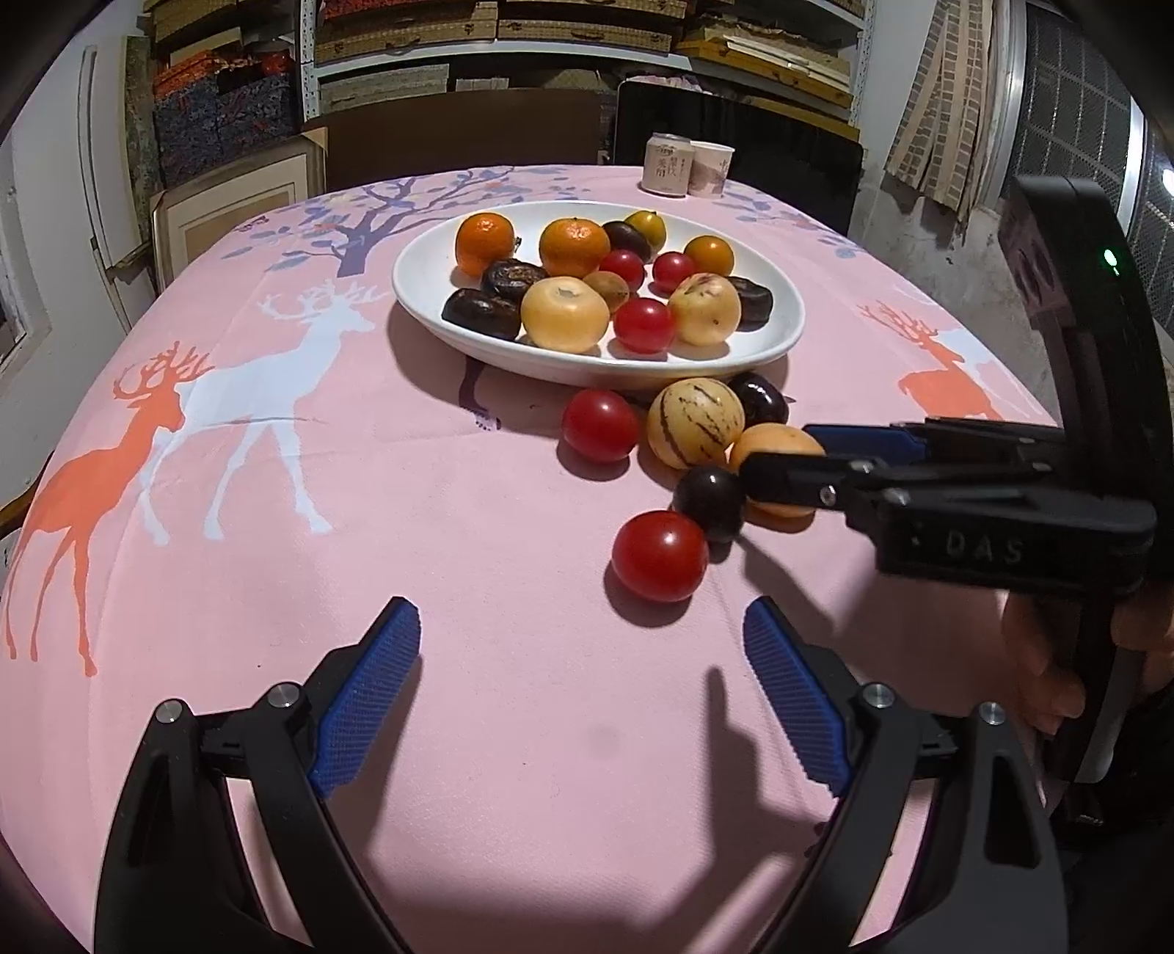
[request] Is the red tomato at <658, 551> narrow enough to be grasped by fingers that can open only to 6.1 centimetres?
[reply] Yes
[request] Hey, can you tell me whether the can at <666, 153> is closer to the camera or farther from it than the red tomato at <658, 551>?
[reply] Farther
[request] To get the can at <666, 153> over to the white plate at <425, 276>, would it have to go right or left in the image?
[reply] Left
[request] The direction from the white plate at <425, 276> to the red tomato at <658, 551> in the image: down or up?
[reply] Down
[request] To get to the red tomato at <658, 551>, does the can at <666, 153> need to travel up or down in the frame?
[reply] Down
